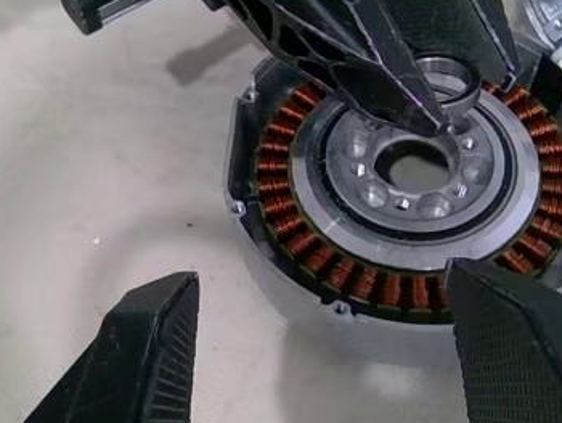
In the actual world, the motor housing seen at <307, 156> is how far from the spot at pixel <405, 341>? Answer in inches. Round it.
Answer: 2 in
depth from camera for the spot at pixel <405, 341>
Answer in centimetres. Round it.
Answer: 15 cm
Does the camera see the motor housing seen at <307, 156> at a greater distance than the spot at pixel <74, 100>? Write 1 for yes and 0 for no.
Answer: 0
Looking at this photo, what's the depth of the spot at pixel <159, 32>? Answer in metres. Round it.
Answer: 0.22 m
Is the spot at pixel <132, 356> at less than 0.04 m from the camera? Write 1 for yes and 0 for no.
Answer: 0
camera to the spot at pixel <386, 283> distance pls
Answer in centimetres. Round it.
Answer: 14 cm
